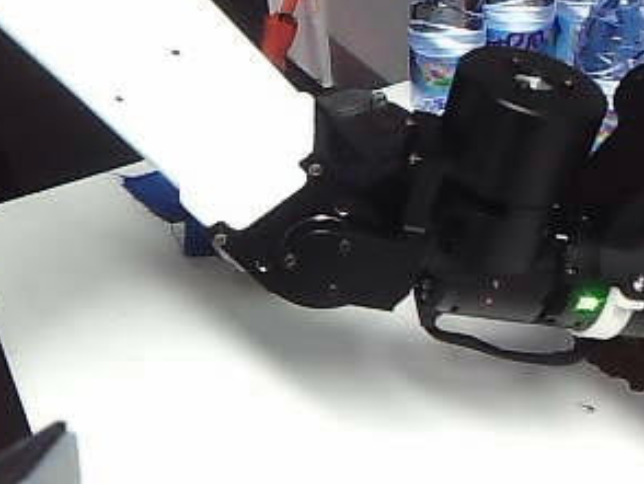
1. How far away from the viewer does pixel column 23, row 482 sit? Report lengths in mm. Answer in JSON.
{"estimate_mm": 95}
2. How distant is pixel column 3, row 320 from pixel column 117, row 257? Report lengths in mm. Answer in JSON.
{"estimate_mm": 93}
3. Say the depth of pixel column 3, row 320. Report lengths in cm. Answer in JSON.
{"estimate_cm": 69.7}
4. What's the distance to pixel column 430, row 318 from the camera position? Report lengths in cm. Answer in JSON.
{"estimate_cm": 46.3}
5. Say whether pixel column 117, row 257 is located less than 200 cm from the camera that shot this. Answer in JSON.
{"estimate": true}
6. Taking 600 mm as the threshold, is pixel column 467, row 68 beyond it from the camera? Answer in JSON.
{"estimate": false}
